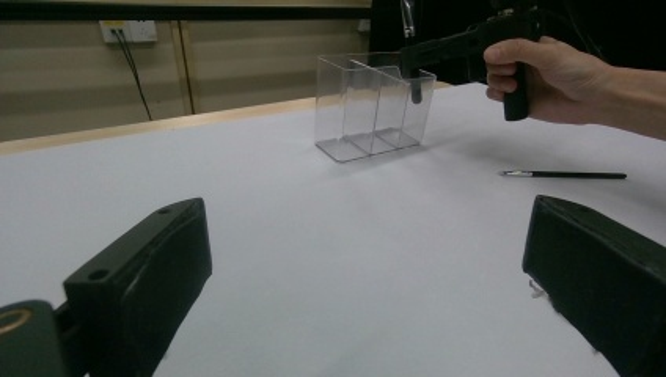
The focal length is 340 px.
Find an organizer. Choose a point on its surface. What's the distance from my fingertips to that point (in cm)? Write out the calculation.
Where the fingertips would meet: at (362, 211), depth ~ 11.4 cm
Organizer: at (373, 104), depth ~ 35.2 cm
Ahead = object depth - fingertip depth = 35.2 - 11.4 = 23.8 cm
Right of the fingertips ~ 3.1 cm
Down from the fingertips ~ -9.5 cm
Distance = sqrt(ahead**2 + right**2 + down**2) = sqrt(23.8**2 + 3.1**2 + (-9.5)**2) = 25.8 cm
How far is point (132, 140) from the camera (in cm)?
38.0
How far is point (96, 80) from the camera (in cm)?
119.6
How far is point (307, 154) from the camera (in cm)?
38.1
